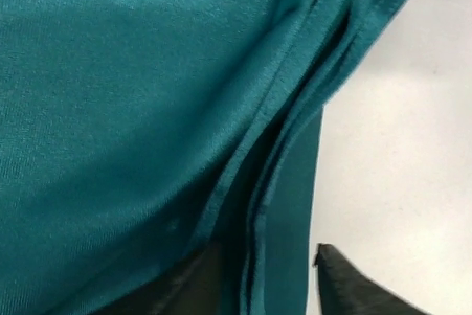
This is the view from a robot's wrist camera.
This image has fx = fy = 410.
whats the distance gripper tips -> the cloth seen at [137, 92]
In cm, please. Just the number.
6.9
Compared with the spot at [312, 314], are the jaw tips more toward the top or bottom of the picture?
top
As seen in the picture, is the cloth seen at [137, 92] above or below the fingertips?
above
